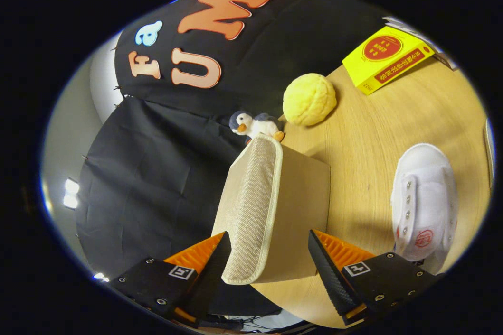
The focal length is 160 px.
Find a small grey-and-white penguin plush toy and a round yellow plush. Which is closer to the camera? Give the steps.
Small grey-and-white penguin plush toy: at (246, 125), depth ≈ 56.8 cm
Round yellow plush: at (310, 96), depth ≈ 32.3 cm
Depths: 32.3 < 56.8
Answer: round yellow plush
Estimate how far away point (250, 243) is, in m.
0.180
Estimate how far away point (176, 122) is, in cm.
92.0
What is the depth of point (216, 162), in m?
0.986
